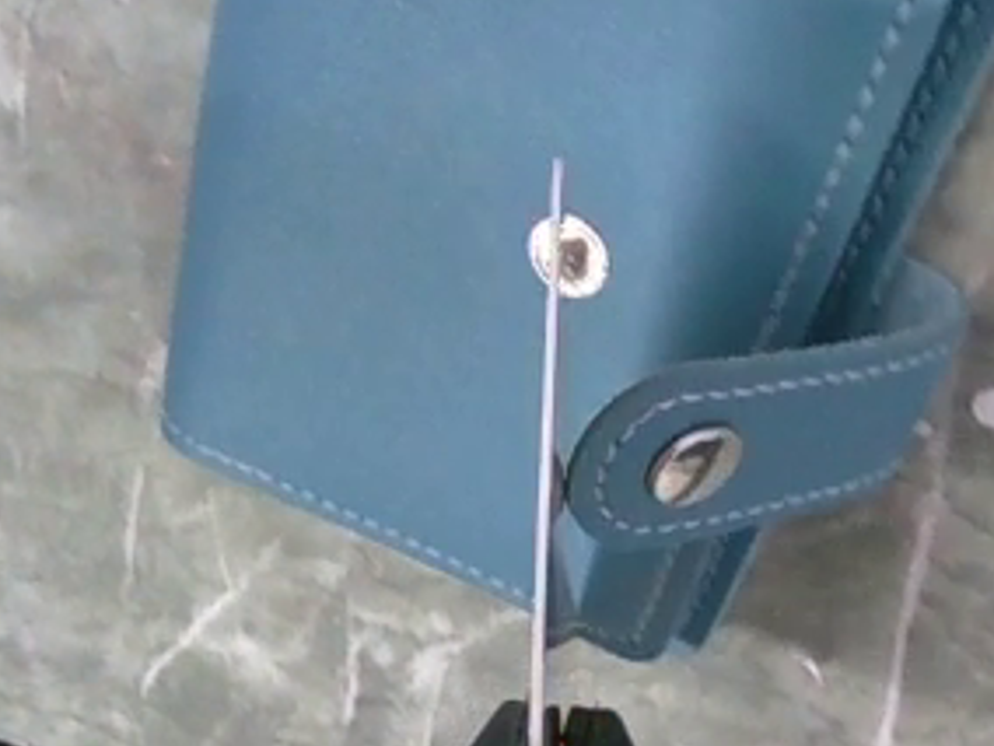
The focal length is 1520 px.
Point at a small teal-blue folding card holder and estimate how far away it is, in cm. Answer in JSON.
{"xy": [505, 89], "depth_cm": 15.5}
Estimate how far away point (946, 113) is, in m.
0.147
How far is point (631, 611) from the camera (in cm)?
17.2
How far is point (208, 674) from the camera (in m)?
0.252
